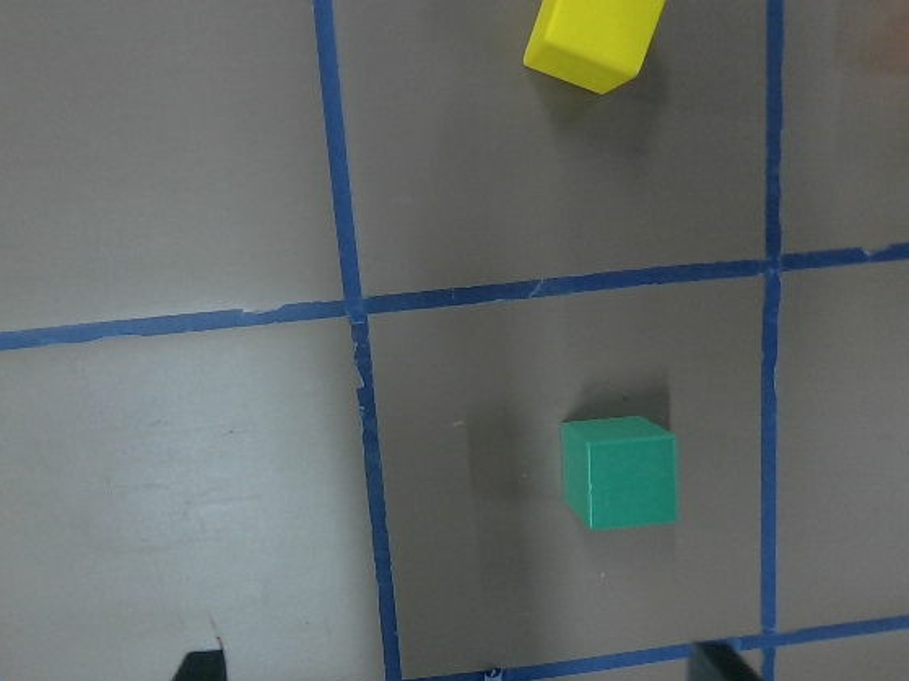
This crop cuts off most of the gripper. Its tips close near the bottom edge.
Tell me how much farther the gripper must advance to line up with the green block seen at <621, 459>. 24.0 centimeters
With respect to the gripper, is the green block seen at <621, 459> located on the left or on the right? right
